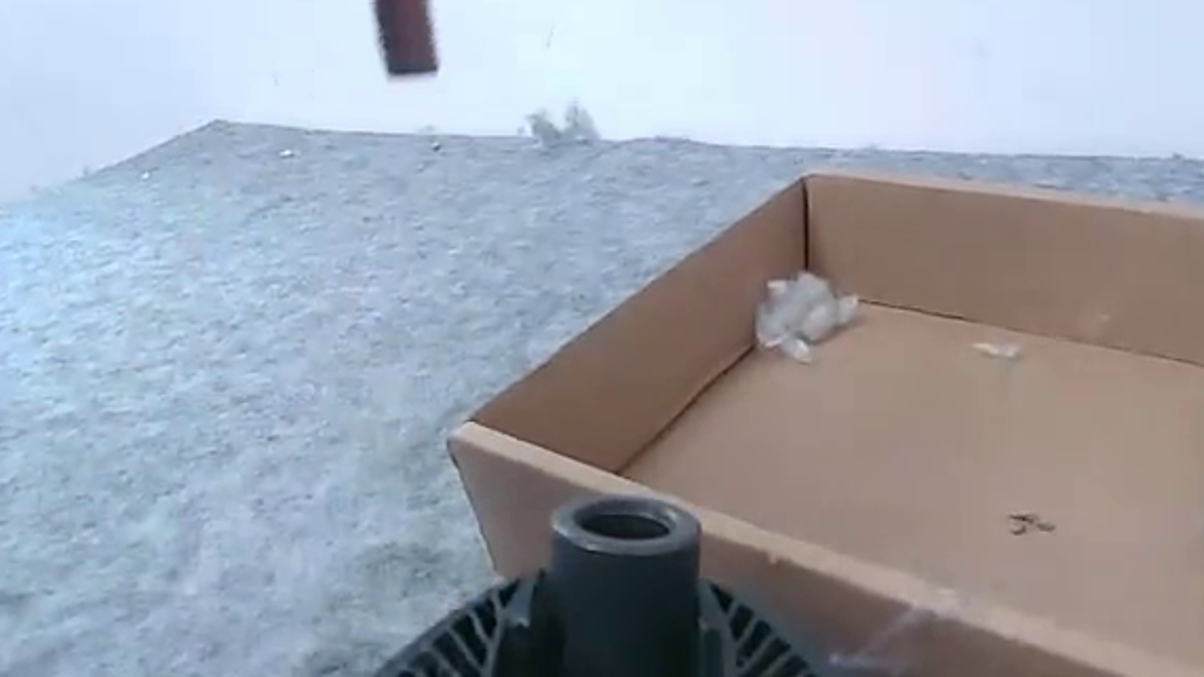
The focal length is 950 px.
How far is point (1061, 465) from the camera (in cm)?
22.0
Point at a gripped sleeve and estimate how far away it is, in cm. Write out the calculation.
Position in the image: (620, 652)
Edge pixels: (561, 653), (698, 653)
Size in pixels = 698 − 561 = 137 px
Physical size ≈ 1.7 cm
Depth = focal length × physical size ÷ size in pixels = 950 × 1.7 ÷ 137 = 11.8 cm
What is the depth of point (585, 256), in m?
0.367
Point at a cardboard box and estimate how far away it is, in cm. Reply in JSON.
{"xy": [673, 355], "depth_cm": 25.1}
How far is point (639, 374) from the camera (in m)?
0.241
